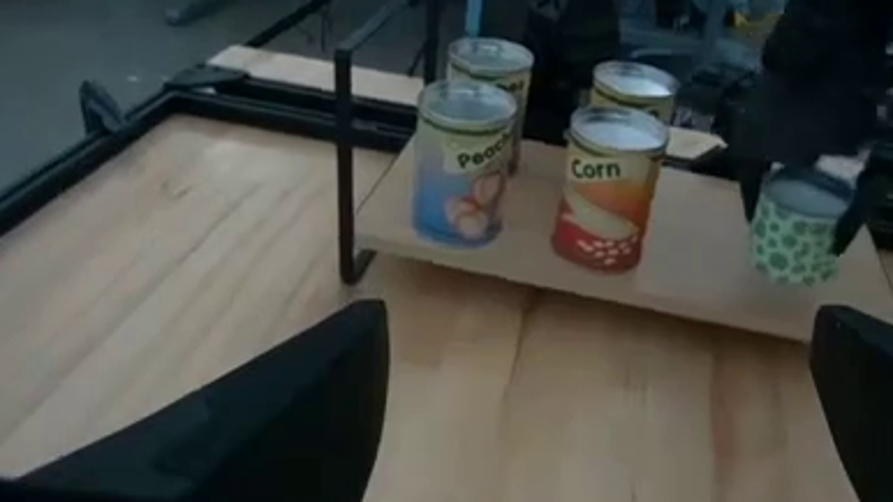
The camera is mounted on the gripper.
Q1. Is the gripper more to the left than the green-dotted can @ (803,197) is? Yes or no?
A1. yes

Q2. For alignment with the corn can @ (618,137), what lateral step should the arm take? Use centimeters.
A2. With respect to the gripper tips, the lateral displacement of the corn can @ (618,137) is 3.5 centimeters right.

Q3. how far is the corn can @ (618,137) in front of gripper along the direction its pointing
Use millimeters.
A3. The corn can @ (618,137) lies ahead of the gripper tips, along the gripper axis, by 390 millimeters.

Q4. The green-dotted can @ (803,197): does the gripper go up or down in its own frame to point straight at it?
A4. To aim directly at the green-dotted can @ (803,197), the end effector must shift, in its own frame, down.

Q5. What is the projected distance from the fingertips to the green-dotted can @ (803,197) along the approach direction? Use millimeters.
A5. The forward distance from the fingertips along the tool axis to the green-dotted can @ (803,197) is 363 millimeters.

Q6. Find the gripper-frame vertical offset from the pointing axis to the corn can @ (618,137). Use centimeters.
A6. The up/down offset of the corn can @ (618,137) from the tool axis, in the end effector's frame, is 6.6 centimeters down.

